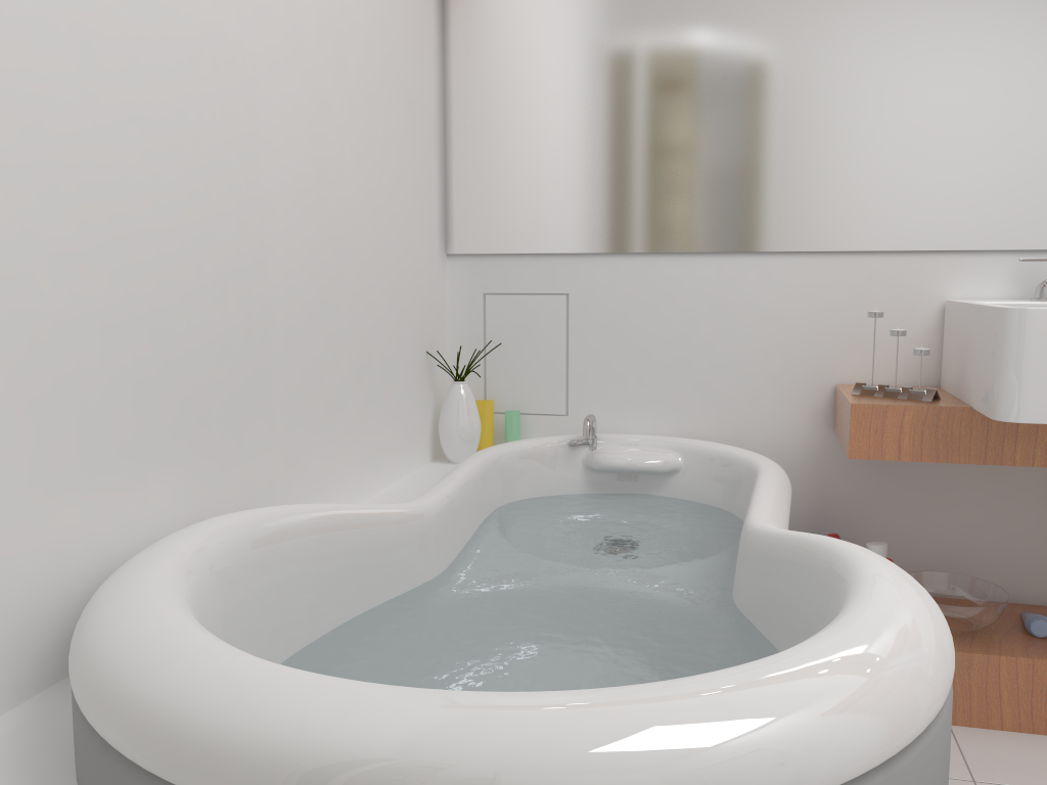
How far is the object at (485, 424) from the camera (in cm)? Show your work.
Edge pixels: (484, 399), (486, 448)
Physical span ≈ 13.5 cm
Span in pixels = sqrt((486 - 484)^2 + (448 - 399)^2) = 49 px
Focal length ≈ 910 px
Depth = focal length * physical span / span in pixels = 910 * 13.5 / 49 = 250.7 cm
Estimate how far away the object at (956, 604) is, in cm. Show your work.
Edge pixels: (912, 575), (1006, 592)
Physical span ≈ 22.3 cm
Span in pixels = sqrt((1006 - 912)^2 + (592 - 575)^2) = 96 px
Depth = focal length * physical span / span in pixels = 910 * 22.3 / 96 = 211.4 cm
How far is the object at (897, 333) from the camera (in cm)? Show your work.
Edge pixels: (878, 311), (878, 398)
Physical span ≈ 19.7 cm
Span in pixels = 398 - 311 = 87 px
Depth = focal length * physical span / span in pixels = 910 * 19.7 / 87 = 206.1 cm
